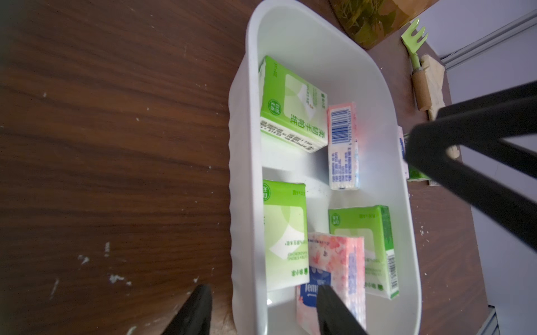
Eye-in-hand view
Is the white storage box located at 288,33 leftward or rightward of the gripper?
To center on the white storage box located at 288,33, the arm must translate right.
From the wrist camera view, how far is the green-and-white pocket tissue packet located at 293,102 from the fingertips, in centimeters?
The gap between the jaw tips and the green-and-white pocket tissue packet located at 293,102 is about 13.5 cm.
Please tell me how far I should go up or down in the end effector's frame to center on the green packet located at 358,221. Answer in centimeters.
The up/down move of the end effector in its own frame that lines it up with the green packet located at 358,221 is 2.5 cm down.
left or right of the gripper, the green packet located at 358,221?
In the photo, the green packet located at 358,221 is found to the right of the gripper.
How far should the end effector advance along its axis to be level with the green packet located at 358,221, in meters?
The forward distance from the fingertips along the gripper's axis to the green packet located at 358,221 is 0.082 m.
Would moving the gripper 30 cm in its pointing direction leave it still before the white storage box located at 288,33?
no
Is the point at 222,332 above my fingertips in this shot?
No.
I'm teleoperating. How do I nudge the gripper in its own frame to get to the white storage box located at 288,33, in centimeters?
The TCP reaches the white storage box located at 288,33 after a tool-frame translation of 1.5 cm right, 11.9 cm up and 11.6 cm forward.
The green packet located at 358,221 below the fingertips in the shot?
No.
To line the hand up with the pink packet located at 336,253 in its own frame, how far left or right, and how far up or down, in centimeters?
To center the pink packet located at 336,253 on the tool axis, the gripper moves 5.1 cm right and 2.1 cm down.
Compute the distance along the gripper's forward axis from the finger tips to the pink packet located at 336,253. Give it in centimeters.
Depth-wise, along the approach, the pink packet located at 336,253 lies in front of the fingers by 4.2 cm.
